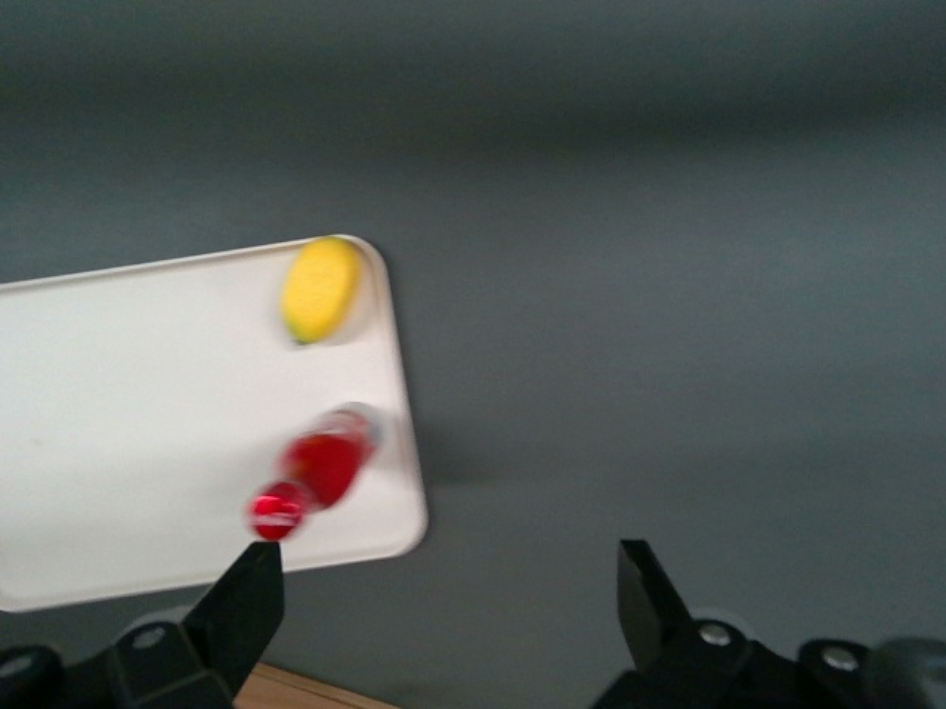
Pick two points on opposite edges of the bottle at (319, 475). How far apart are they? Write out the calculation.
Real size ≈ 4.6 cm
Edges: (288, 445), (341, 497)
Size in pixels = sqrt((341 - 288)^2 + (497 - 445)^2) = 74 px
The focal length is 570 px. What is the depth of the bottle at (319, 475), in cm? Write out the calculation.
Depth = focal length * real size / size in pixels = 570 * 4.6 / 74 = 35.4 cm
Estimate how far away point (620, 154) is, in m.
0.452
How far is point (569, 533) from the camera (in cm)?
47.9
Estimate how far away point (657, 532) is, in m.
0.482
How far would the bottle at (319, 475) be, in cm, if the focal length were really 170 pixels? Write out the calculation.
Depth = focal length * real size / size in pixels = 170 * 4.6 / 74 = 10.6 cm
